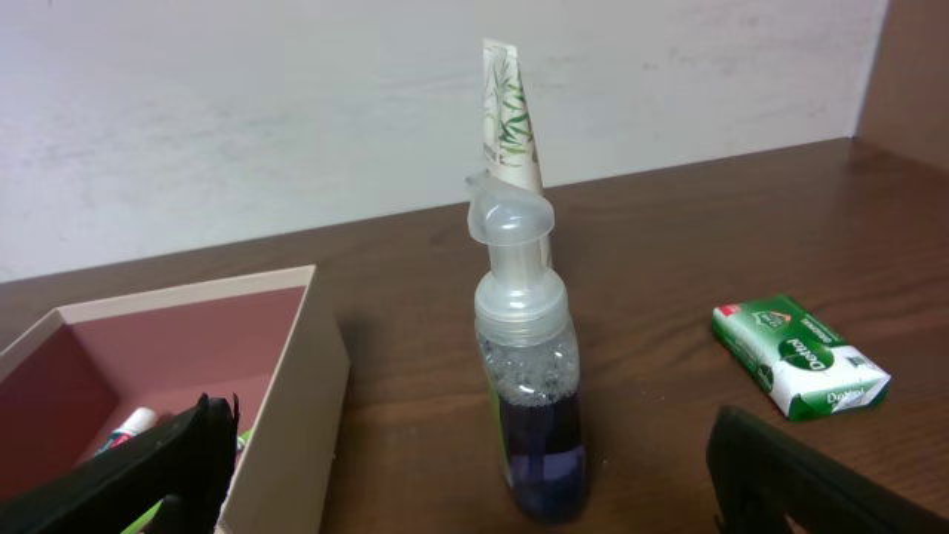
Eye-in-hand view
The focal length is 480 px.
Operator: Which side of the image would the box seen at column 229, row 335 move toward on its way to the green packet, the left or the right? Answer in JSON.
Robot: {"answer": "right"}
Operator: Tell me if the gripper is on the right or left side of the bottle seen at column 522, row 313 as shown in the photo. Answer in JSON.
Robot: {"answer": "left"}
